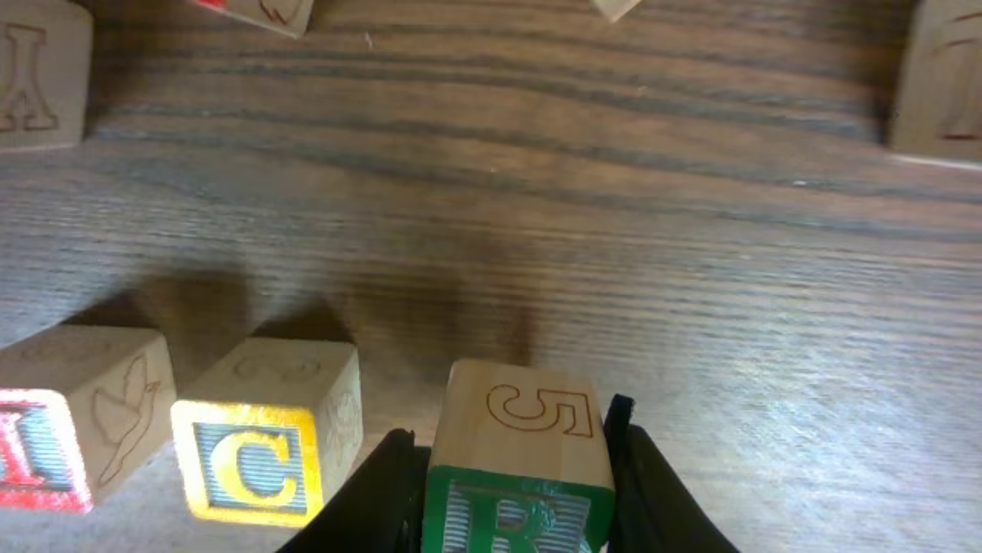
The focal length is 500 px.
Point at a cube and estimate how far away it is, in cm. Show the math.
Position in the image: (519, 478)
Edges: (431, 455), (610, 465)
Apparent span = √((610 − 431)² + (465 − 455)²) = 179 px
True span ≈ 2.8 cm
Distance = focal length × true span ÷ apparent span = 500 × 2.8 ÷ 179 = 7.8 cm
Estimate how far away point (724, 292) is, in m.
0.12
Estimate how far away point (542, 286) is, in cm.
11.8
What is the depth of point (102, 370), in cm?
10.8
